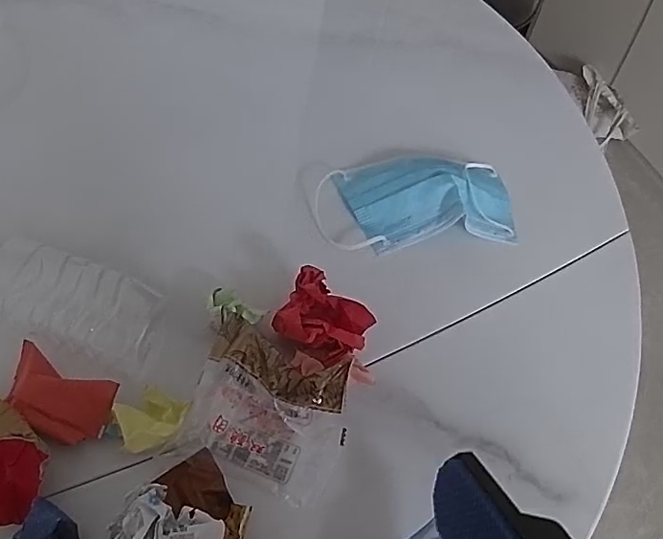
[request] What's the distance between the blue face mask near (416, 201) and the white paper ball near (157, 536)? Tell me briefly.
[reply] Just about 32.5 centimetres.
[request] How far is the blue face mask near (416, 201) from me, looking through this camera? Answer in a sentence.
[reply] The blue face mask near (416, 201) sits about 48.1 centimetres away.
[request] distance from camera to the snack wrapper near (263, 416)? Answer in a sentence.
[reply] It's roughly 34.8 centimetres from the lens.
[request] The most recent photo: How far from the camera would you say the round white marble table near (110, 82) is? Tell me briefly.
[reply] Looks like 53.5 centimetres.
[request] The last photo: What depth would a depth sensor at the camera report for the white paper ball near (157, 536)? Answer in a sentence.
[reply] The camera is 27.4 centimetres from the white paper ball near (157, 536).
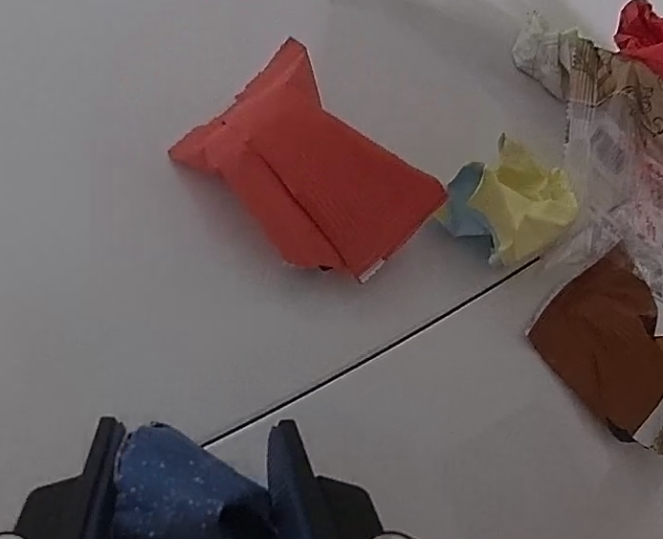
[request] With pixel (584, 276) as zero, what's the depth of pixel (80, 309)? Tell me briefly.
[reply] Estimated -3.8 centimetres.
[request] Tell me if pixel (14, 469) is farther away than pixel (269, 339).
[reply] Nope.
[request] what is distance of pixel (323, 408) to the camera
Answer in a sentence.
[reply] That's 16.3 centimetres.
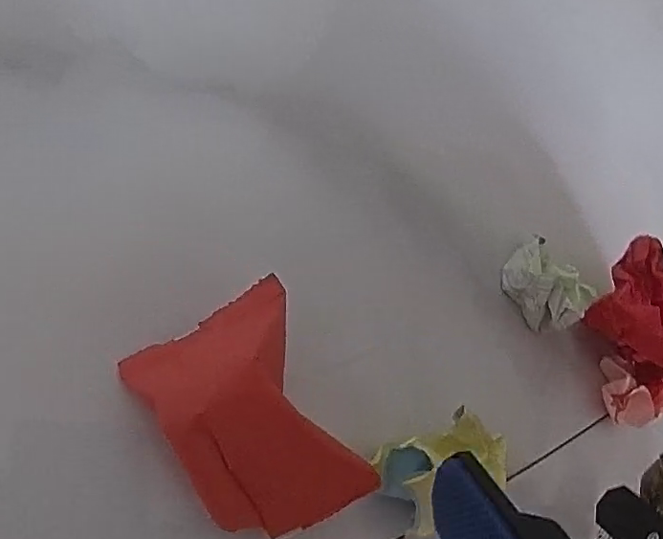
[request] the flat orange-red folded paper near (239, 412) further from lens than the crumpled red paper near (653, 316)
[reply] Nope.
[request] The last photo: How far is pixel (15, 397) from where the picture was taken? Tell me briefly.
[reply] 15.5 centimetres or so.
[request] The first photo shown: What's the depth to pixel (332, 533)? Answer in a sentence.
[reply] I'd estimate 34.0 centimetres.
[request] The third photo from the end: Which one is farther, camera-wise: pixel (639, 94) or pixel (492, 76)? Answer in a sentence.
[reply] Pixel (639, 94) lies farther out.
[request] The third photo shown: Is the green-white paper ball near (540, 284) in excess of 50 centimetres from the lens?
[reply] Nope.
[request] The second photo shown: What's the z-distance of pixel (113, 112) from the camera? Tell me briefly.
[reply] Roughly 18.5 centimetres from the viewpoint.
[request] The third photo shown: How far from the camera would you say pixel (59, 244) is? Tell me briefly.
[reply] Roughly 17.6 centimetres from the viewpoint.
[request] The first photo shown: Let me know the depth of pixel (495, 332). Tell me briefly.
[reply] Close to 44.9 centimetres.
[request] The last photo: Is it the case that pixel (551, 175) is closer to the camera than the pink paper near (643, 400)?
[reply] Nope.
